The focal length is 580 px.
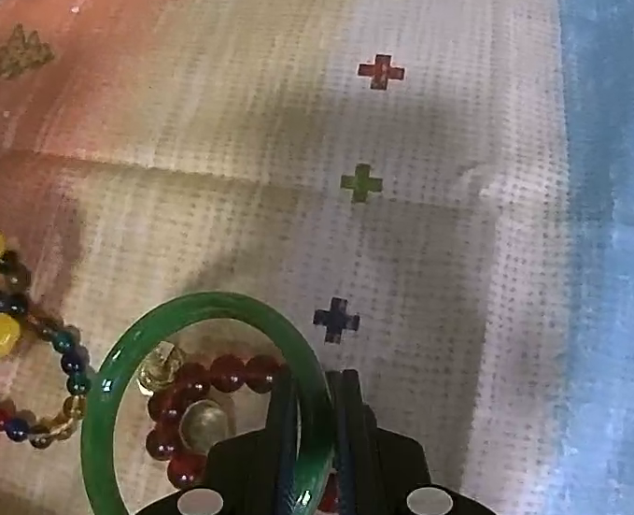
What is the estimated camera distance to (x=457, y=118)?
23.2 centimetres

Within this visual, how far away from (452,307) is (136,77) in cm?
17.7

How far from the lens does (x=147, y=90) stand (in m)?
0.251

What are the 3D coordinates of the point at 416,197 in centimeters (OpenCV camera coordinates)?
(3.8, -2.3, 21.9)

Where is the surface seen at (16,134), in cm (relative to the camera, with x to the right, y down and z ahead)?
(-14.4, -5.9, 24.4)

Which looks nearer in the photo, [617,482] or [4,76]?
[617,482]

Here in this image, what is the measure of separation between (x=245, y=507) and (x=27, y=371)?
157 mm

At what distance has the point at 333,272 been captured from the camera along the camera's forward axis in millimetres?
210

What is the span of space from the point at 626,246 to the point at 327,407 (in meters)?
0.149

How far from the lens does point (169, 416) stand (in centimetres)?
19.3

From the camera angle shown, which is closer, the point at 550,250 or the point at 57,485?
the point at 57,485

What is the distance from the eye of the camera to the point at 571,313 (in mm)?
197

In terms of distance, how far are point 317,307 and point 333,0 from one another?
157 millimetres

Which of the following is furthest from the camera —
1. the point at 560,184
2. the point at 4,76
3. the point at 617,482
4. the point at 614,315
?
the point at 4,76

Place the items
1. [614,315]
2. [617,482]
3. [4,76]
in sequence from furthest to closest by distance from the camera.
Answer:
[4,76] > [614,315] > [617,482]

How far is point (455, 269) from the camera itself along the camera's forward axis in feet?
0.676

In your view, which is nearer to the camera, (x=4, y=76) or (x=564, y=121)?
(x=564, y=121)

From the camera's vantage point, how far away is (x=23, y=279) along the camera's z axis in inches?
8.47

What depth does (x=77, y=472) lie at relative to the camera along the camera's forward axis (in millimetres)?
186

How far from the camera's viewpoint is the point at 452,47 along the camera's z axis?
0.249 m

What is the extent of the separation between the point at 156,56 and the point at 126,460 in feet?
0.600

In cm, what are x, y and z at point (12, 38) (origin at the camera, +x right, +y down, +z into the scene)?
(-16.8, -12.0, 26.9)

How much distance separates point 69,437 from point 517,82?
0.237 m
